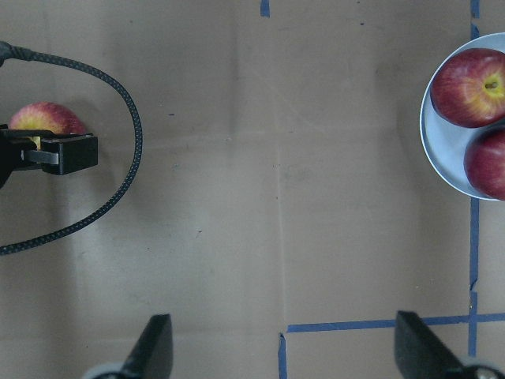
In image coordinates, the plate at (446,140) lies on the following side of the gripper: right.
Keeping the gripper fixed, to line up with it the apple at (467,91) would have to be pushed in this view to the left.
